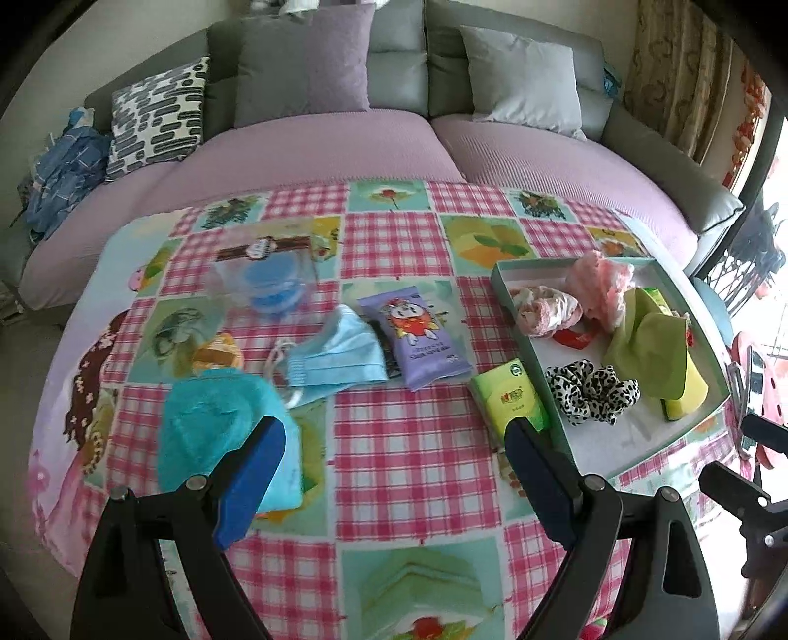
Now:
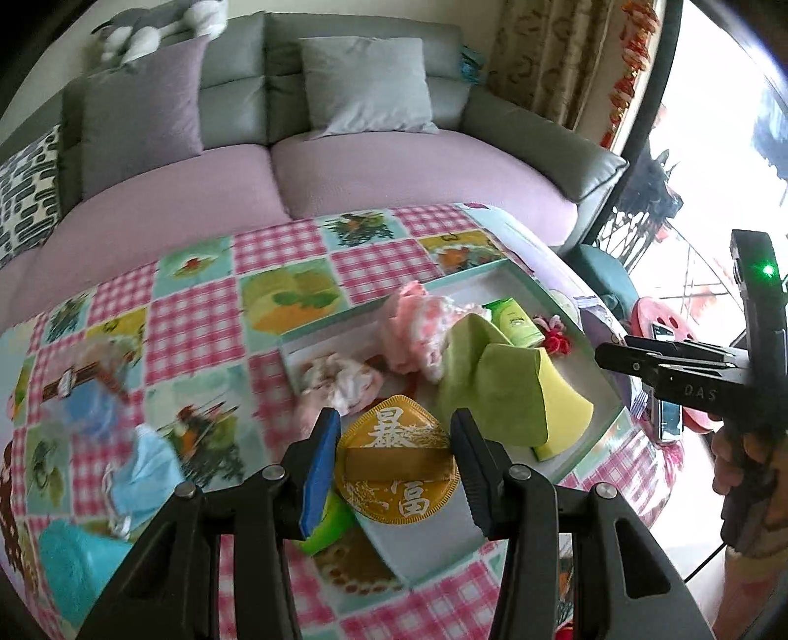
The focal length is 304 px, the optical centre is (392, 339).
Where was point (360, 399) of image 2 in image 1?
[567, 319]
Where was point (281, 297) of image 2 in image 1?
[482, 239]
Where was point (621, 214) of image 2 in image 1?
[731, 259]
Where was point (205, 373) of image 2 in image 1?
[412, 279]
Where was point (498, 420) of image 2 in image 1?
[650, 373]
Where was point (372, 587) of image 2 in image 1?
hidden
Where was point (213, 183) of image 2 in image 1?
[390, 136]
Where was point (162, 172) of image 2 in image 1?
[329, 117]
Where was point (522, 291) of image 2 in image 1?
[663, 288]
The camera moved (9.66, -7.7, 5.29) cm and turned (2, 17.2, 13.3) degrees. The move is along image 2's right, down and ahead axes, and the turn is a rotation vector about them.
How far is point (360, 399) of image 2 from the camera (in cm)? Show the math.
Match in image 1: (567, 319)
Lens distortion: too large to triangulate
Depth by eye ≈ 22.0 cm
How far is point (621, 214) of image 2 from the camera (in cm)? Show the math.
Match in image 1: (731, 259)
Lens distortion: too large to triangulate
Depth by eye ≈ 121.2 cm
